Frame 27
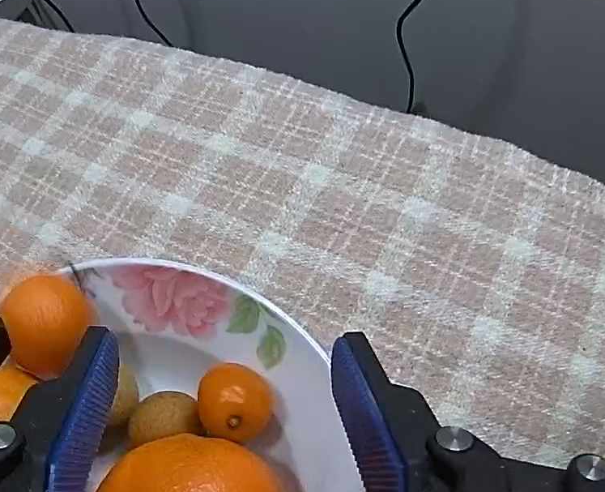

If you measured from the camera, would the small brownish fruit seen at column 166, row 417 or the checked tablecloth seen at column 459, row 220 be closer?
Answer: small brownish fruit
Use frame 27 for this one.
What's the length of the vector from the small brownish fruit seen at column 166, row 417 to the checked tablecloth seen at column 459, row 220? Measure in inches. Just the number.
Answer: 5.7
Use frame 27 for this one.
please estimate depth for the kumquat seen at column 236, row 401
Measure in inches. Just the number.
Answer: 5.8
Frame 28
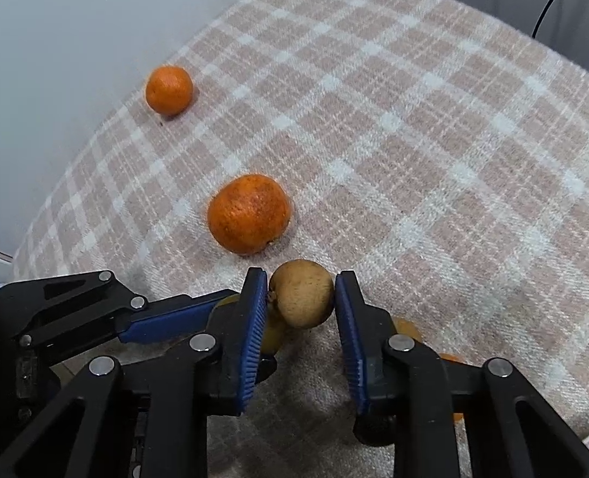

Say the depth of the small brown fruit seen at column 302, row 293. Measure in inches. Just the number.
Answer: 5.0
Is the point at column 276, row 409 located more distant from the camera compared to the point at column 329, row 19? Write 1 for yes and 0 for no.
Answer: 0
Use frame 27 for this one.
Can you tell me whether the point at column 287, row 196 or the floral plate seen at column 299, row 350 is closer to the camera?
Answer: floral plate seen at column 299, row 350
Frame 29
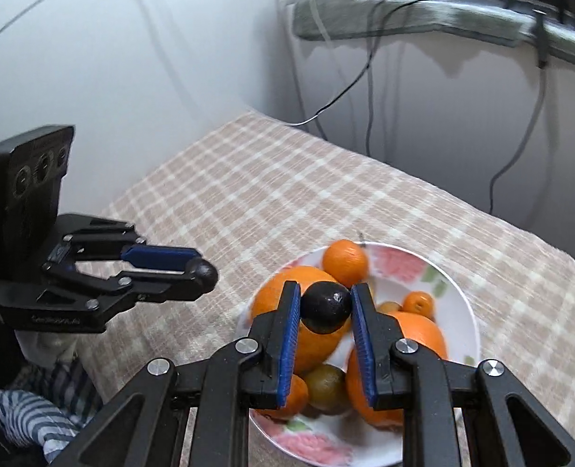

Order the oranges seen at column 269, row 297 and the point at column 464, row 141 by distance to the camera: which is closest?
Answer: oranges seen at column 269, row 297
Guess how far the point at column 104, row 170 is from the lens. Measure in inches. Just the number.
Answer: 17.2
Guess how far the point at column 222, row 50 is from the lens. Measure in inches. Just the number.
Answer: 18.1
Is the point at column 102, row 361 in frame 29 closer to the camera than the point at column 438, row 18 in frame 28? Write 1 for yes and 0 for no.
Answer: 0
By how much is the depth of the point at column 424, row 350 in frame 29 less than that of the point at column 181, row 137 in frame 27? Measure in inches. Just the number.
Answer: 6.5
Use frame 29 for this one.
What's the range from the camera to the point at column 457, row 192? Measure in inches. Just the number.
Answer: 17.4
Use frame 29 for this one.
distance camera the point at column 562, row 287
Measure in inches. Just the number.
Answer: 7.0
